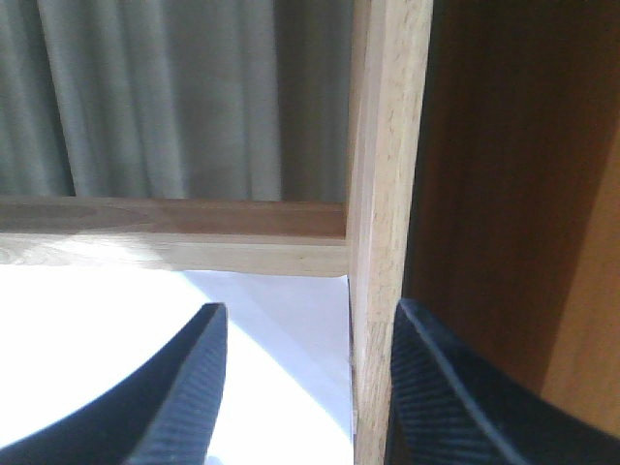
Checking: how far is the spot at (154, 274) from the spot at (276, 210)?
(A) 28.5cm (B) 14.8cm (C) 54.6cm
Answer: (B)
How far back from the lens is the spot at (199, 53)?
(A) 37.0cm (B) 59.4cm
Answer: (B)
For this image, is the camera closer to the spot at (154, 274) or not, when compared with the spot at (53, 163)?
(A) No (B) Yes
Answer: (B)
Which sits in front relative to the camera, the spot at (175, 88) or the spot at (276, 210)?
(A) the spot at (175, 88) (B) the spot at (276, 210)
Answer: (B)
Report the depth value at the spot at (194, 294).
(A) 17.8cm (B) 8.5cm (C) 37.5cm
Answer: (C)
Distance of the spot at (53, 163) relative to the spot at (194, 294)?
(A) 40.4cm (B) 27.4cm
Answer: (A)
Tell me how far into the scene the spot at (387, 164) sits, measured from the camera.
(A) 11.5cm (B) 17.3cm
Answer: (B)
